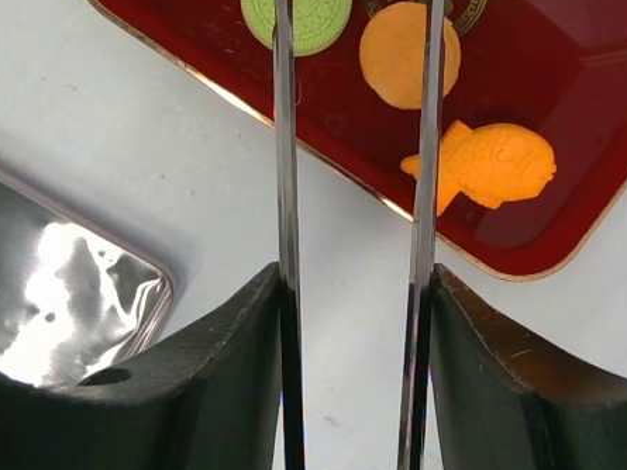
From the camera, which is not to the right of the other, the orange fish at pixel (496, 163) or the round dotted orange cookie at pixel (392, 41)? -> the round dotted orange cookie
With the camera looking straight north, which compass direction, east or west, leads from the orange fish toward the round dotted orange cookie? -> west
If rows were numbered upward starting from the bottom edge, which of the orange fish or the round dotted orange cookie would be in a lower-numbered row? -> the orange fish
